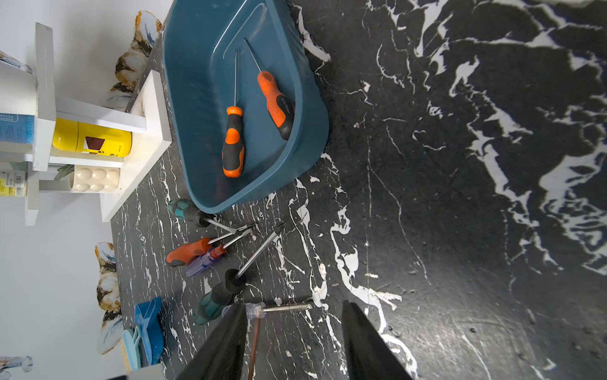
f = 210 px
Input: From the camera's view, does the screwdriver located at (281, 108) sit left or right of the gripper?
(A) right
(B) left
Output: B
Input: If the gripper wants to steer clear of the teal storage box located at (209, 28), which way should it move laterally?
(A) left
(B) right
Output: B
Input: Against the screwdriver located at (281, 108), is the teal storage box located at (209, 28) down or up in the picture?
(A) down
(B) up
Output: B
